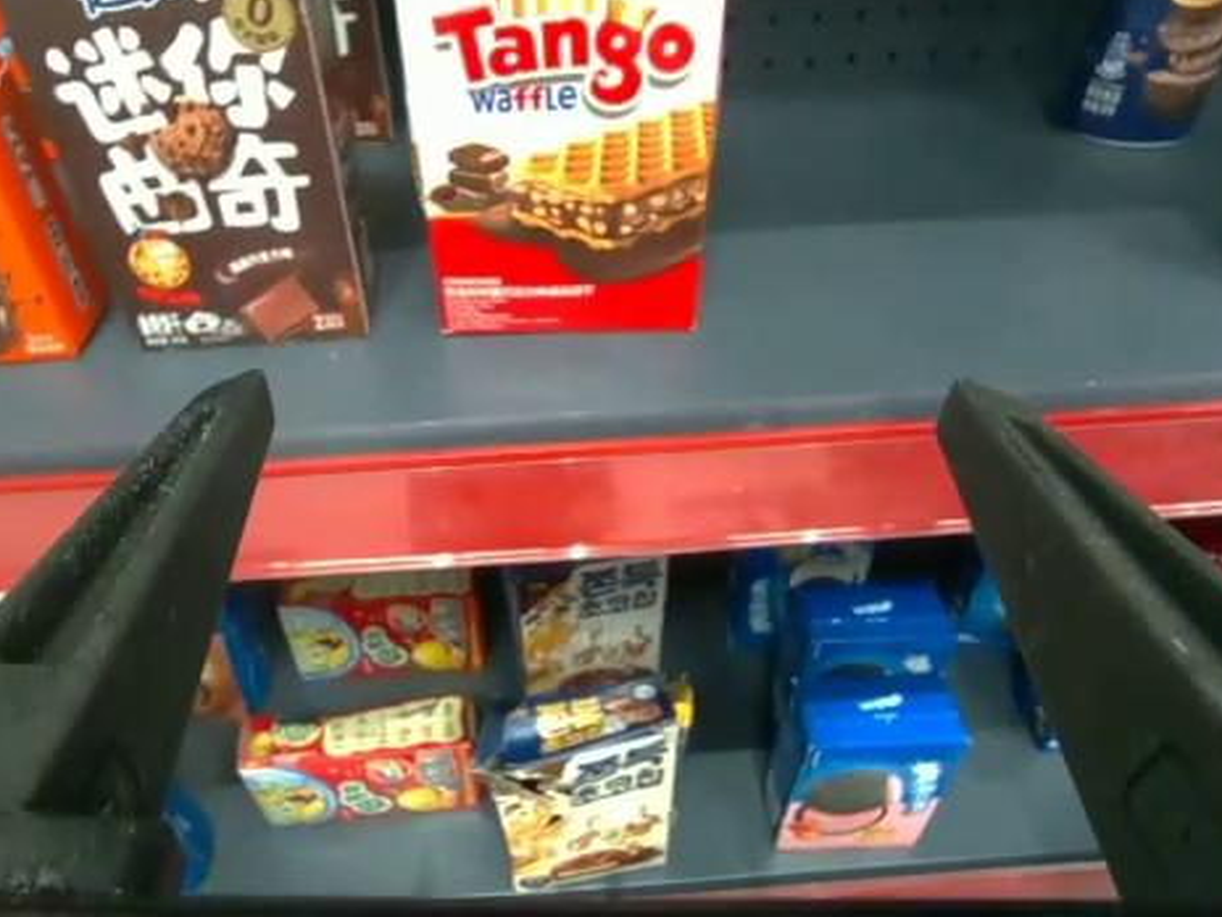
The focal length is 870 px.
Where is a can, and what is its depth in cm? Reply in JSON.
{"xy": [1165, 35], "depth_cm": 40.5}
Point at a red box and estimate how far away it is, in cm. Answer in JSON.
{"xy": [370, 762], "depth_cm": 56.6}
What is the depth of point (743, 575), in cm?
66.8
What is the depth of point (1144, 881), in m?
0.08
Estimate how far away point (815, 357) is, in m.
0.32
